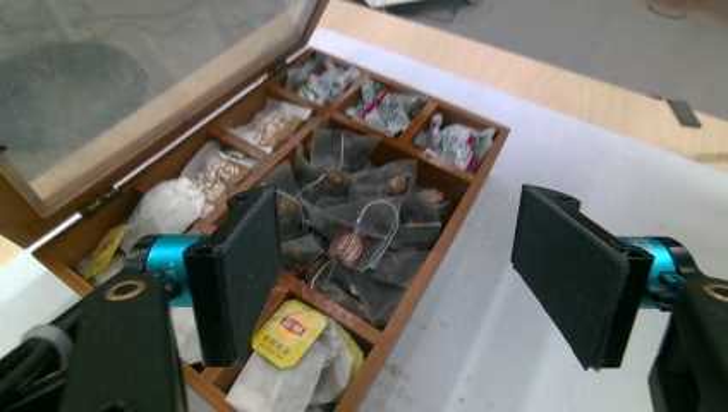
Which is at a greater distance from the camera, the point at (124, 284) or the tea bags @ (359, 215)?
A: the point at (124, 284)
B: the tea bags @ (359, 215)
B: the tea bags @ (359, 215)
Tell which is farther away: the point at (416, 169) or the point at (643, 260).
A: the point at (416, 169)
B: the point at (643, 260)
A: the point at (416, 169)
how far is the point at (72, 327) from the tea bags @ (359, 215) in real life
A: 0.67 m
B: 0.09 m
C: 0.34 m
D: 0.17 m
D: 0.17 m
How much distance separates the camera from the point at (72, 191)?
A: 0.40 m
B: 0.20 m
B: 0.20 m
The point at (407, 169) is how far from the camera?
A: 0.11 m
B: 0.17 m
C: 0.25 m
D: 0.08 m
C: 0.25 m
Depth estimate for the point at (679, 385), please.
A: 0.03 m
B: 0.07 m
B: 0.07 m
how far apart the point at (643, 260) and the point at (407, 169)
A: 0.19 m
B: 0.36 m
A: 0.19 m
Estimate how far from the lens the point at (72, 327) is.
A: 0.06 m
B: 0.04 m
A: 0.06 m
